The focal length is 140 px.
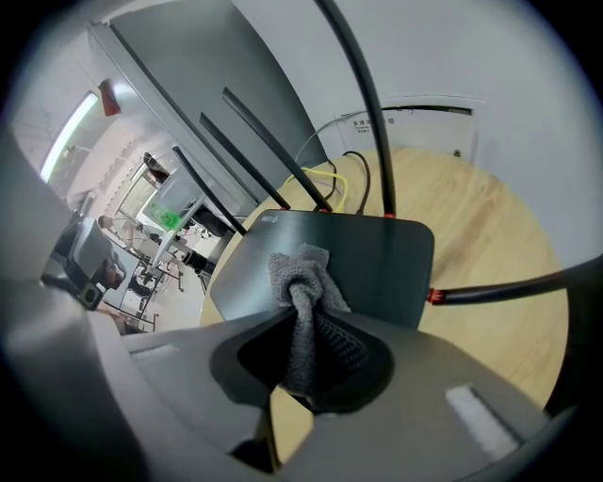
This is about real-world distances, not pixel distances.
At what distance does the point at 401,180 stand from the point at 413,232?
146 millimetres

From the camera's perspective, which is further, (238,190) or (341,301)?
(238,190)

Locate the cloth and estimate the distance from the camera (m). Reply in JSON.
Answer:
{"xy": [300, 283], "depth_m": 0.111}

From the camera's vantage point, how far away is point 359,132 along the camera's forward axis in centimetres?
29.9

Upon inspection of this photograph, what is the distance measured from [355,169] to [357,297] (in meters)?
0.261

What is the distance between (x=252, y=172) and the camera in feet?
0.643

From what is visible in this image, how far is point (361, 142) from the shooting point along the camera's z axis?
319 millimetres

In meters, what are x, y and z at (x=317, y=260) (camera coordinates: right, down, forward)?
(0.015, 0.022, 0.137)

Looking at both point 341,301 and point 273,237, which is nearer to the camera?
point 341,301

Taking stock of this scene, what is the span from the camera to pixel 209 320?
216 millimetres

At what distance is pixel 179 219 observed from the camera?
2.568ft

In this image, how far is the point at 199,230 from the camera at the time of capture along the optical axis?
2882 mm

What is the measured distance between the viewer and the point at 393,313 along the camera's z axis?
0.082 meters

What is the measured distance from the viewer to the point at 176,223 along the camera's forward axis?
2.514 ft

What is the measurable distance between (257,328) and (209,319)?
0.779 feet

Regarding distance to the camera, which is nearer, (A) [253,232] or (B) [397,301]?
(B) [397,301]

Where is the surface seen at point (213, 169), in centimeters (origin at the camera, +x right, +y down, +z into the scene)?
(-23.3, -17.9, 31.4)

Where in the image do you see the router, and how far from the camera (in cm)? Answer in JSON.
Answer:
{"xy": [377, 253], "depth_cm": 11.3}

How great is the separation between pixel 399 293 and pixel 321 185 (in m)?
0.254

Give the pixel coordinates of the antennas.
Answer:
(367, 106)
